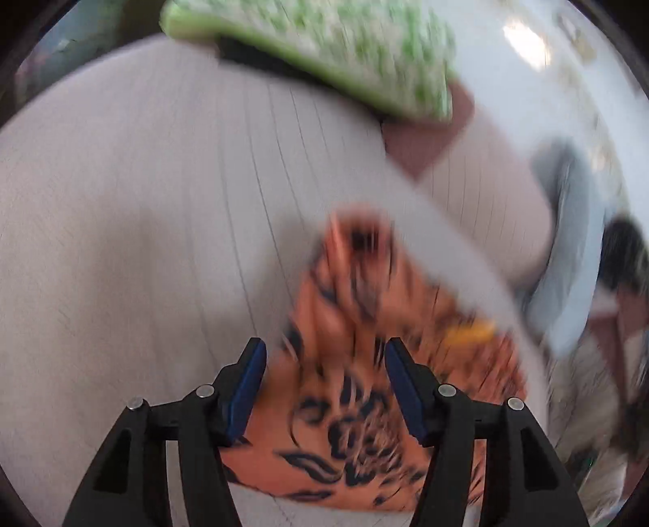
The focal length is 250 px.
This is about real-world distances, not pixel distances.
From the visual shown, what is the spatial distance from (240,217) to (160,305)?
0.288 ft

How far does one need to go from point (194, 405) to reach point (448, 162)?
1.330 ft

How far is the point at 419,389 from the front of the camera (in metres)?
0.076

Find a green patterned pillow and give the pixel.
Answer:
(324,52)

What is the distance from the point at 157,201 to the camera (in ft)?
0.460

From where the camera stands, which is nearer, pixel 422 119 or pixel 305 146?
pixel 305 146

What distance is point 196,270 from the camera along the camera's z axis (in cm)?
15.1

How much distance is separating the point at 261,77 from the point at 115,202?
210 millimetres

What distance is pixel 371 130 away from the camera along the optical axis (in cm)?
28.2

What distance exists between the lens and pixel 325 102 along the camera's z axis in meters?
0.252

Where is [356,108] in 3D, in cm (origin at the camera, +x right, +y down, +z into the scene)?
(4.7, -24.3, 29.6)

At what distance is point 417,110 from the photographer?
0.924ft

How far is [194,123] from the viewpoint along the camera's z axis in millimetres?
139

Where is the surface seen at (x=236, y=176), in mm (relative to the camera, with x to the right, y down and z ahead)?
(-67, -77, 170)

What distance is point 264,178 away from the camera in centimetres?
18.2

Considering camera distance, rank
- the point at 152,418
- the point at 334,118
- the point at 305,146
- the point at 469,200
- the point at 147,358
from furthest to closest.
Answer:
1. the point at 469,200
2. the point at 334,118
3. the point at 305,146
4. the point at 147,358
5. the point at 152,418

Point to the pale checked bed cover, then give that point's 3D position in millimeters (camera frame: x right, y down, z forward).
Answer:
(141,242), at (-123, -24, 134)

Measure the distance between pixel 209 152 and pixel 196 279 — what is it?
0.092 meters
